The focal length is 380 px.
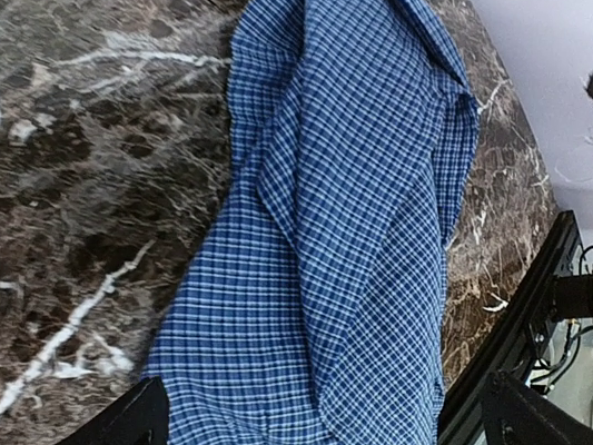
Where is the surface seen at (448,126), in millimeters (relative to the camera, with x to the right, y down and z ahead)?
(113, -71, 262)

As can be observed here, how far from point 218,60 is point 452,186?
19.1 centimetres

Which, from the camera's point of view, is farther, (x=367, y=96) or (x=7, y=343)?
(x=367, y=96)

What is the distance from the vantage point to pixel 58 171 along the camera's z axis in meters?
0.178

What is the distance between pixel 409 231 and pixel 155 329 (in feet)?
0.539

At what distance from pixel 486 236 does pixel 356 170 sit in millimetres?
244

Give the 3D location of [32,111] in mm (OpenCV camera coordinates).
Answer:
(-148, -59, 171)

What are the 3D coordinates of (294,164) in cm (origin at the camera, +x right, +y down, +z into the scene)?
(-0.1, -3.3, 21.6)

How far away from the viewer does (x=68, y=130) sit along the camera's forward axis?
0.599ft

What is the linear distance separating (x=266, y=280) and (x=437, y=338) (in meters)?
0.131

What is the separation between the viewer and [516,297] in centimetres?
40.2

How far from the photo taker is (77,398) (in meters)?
0.165

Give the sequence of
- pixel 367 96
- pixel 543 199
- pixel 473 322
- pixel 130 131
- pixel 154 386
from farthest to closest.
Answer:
pixel 543 199, pixel 473 322, pixel 367 96, pixel 130 131, pixel 154 386

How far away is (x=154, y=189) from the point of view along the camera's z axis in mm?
207

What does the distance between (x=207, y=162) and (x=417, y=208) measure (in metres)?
0.136

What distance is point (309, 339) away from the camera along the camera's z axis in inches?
8.00

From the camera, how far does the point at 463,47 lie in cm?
43.3

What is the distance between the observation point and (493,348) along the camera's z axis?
0.361 m

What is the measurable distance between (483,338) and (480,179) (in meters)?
0.175

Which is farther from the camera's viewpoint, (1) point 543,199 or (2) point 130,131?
(1) point 543,199

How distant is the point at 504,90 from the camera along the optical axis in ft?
1.583

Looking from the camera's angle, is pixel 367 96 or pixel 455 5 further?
pixel 455 5

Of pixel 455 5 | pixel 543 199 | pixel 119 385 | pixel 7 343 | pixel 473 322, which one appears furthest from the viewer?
pixel 543 199
